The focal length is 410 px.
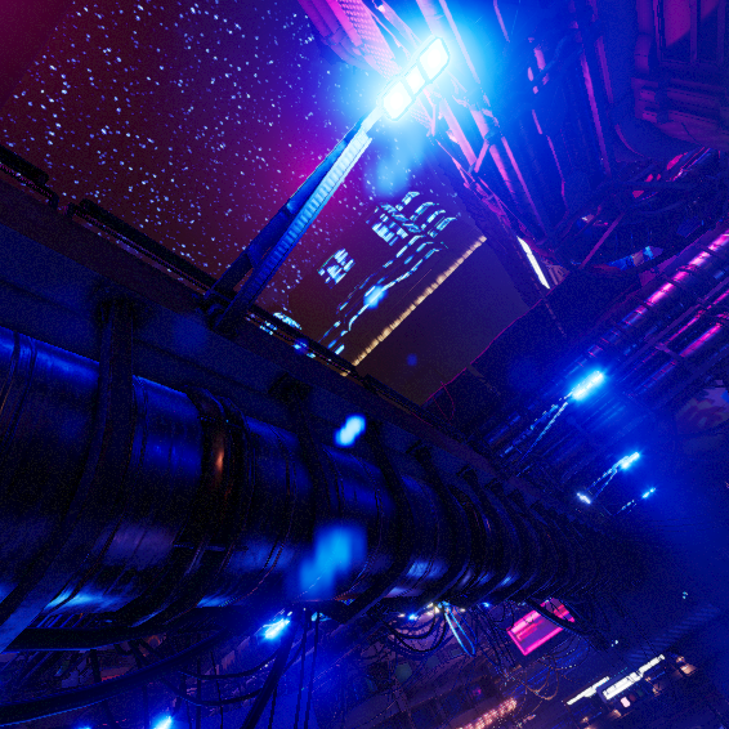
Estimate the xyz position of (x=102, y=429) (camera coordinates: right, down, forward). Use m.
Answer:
(-1.53, 0.38, 2.41)

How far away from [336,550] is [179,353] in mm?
2451

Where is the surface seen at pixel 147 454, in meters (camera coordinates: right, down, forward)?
(-1.44, 0.59, 2.75)

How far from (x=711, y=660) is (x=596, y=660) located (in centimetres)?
4491

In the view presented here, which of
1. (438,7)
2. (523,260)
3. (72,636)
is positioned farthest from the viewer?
(523,260)

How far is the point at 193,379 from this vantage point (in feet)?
13.8

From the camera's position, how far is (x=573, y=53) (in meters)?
8.28

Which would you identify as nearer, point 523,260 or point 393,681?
point 393,681

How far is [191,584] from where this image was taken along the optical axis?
123 inches

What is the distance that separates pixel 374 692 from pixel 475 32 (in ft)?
118

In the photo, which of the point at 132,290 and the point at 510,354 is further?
the point at 510,354

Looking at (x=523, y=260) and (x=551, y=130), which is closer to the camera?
(x=551, y=130)

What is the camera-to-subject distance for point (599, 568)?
14935mm

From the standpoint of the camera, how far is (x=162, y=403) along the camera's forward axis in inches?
122

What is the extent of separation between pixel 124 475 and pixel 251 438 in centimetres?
104

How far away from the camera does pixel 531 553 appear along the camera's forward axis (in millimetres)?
8440

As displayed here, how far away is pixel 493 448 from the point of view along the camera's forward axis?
2122cm

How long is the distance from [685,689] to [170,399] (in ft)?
248

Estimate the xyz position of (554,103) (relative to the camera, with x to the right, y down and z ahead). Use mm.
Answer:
(4132, -5689, 8833)

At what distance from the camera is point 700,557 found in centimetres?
2445

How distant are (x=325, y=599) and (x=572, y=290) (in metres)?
17.8

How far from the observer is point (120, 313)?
3.15 metres

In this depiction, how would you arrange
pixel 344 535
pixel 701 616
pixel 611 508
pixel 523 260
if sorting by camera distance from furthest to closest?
pixel 523 260
pixel 611 508
pixel 701 616
pixel 344 535
